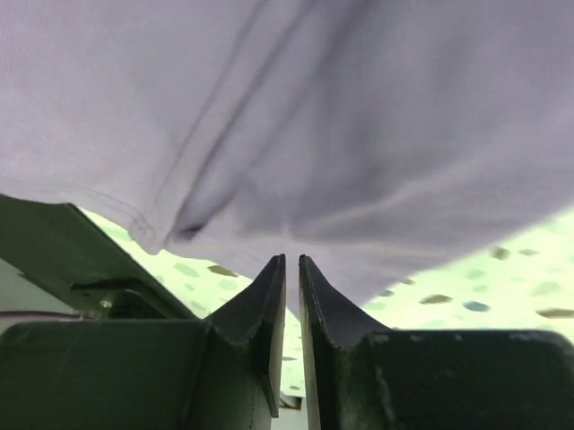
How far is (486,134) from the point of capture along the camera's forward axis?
136mm

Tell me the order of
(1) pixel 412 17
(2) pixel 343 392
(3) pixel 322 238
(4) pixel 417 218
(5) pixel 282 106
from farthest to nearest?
(3) pixel 322 238
(4) pixel 417 218
(5) pixel 282 106
(1) pixel 412 17
(2) pixel 343 392

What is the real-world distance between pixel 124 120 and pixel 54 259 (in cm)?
15.7

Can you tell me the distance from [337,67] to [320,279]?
0.08 m

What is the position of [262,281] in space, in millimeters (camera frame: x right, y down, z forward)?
(-10, 19, 111)

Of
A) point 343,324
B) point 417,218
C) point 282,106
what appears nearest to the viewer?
point 343,324

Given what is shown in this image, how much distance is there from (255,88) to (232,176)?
51 millimetres

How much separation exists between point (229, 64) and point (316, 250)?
0.370 ft

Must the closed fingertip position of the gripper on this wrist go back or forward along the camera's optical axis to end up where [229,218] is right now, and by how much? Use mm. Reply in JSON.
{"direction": "forward", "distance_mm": 46}

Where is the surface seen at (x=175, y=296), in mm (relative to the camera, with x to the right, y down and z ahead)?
(-99, 63, 292)

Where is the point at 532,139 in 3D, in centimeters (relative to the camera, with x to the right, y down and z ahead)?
(9.1, -3.1, 13.4)

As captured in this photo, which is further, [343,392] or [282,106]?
[282,106]

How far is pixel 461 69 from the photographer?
11.9 cm

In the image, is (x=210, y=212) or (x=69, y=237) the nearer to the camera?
(x=210, y=212)

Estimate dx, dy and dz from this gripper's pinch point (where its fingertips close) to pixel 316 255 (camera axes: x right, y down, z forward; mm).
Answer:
(14, 3, 61)

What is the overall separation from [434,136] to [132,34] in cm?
12.1

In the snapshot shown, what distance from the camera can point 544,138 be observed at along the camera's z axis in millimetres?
133

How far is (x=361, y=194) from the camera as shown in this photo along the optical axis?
0.17m

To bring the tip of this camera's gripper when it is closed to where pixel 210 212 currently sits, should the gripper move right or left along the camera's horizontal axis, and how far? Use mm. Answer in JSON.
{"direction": "left", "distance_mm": 46}

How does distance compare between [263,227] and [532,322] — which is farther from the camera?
[532,322]

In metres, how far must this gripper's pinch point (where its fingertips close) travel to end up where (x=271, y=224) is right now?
0.05

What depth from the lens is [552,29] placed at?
3.94 inches

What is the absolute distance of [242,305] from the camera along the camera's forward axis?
0.299 ft

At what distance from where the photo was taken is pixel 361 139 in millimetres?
146

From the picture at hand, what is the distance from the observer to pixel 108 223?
21.7 centimetres

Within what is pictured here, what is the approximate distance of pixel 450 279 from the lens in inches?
8.17

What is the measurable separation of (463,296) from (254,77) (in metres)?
0.18
